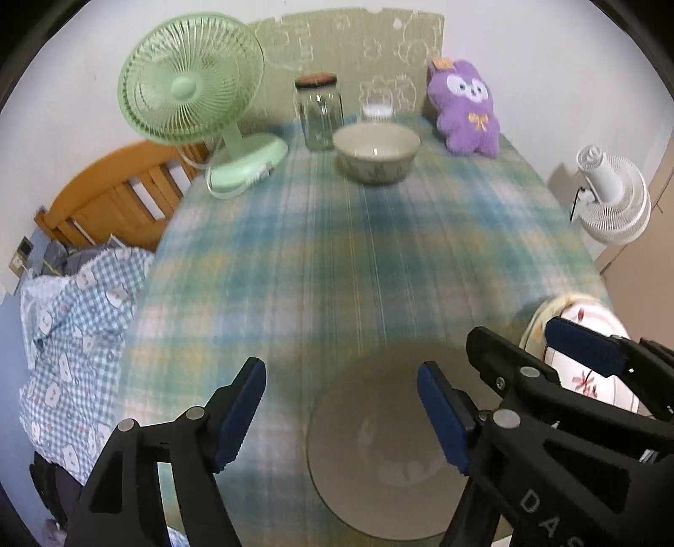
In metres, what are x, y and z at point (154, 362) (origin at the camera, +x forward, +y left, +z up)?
(0.250, 0.226, -0.085)

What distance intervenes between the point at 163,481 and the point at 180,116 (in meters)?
0.451

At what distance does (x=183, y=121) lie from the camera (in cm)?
24.7

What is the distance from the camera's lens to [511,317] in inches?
9.42

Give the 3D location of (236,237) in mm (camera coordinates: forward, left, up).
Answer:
(334, 144, 78)

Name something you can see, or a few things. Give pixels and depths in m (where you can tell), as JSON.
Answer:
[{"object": "purple plush", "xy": [464, 107], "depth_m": 0.339}, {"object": "small white-lidded jar", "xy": [377, 110], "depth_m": 0.365}, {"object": "white fan", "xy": [611, 198]}, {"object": "glass jar", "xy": [318, 112]}, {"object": "smaller patterned bowl", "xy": [377, 154]}, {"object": "large grey-green bowl", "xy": [388, 446]}]

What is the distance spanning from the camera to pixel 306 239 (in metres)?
0.317

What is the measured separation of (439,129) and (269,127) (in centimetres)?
37.1

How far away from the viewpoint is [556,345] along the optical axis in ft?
0.347

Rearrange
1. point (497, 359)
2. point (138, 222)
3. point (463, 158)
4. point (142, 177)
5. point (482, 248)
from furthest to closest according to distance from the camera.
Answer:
point (138, 222) > point (142, 177) > point (463, 158) > point (482, 248) > point (497, 359)

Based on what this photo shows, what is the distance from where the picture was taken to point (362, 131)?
34.5 centimetres

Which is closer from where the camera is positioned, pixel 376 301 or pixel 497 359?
pixel 497 359

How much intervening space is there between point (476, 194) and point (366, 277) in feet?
0.765

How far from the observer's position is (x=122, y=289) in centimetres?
59.7

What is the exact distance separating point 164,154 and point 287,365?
2.004 ft

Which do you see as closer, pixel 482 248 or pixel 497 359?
pixel 497 359

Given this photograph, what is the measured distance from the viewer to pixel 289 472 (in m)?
0.189

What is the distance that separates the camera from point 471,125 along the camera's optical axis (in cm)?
35.0
